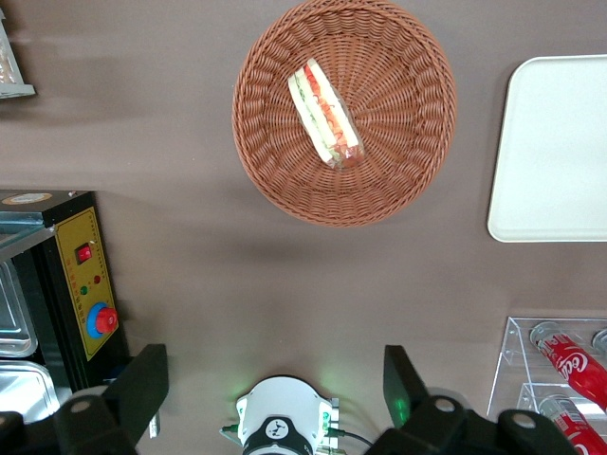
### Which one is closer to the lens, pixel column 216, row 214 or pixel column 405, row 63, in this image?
Pixel column 405, row 63

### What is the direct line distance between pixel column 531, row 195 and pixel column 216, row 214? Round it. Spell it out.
Forty-nine centimetres

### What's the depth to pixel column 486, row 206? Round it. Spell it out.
Fifty-seven centimetres

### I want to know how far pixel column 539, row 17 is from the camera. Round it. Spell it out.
Forty-seven centimetres

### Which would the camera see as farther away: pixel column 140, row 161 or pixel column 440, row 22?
Pixel column 140, row 161

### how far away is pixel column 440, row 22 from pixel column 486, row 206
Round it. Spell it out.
Twenty-seven centimetres

